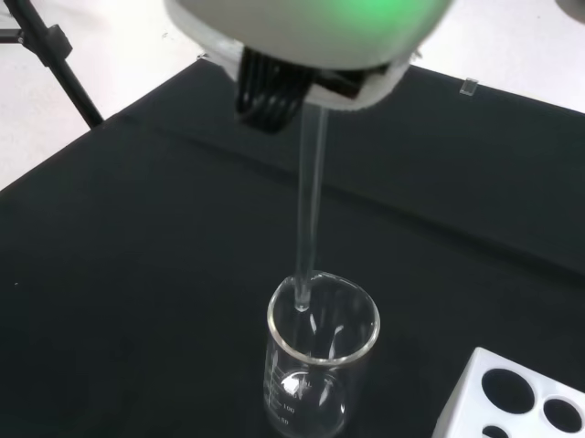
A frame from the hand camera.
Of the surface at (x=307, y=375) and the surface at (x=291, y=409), the surface at (x=307, y=375) is higher.
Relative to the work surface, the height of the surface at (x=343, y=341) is 5.8 centimetres.
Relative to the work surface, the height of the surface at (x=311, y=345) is 4.0 centimetres.
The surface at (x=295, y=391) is 6.0 centimetres above the work surface.
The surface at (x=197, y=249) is 0.0 centimetres above the work surface.
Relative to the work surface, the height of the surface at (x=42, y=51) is 7.8 centimetres.
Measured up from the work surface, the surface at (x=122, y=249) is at 0.0 centimetres.
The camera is 35.9 centimetres above the work surface.
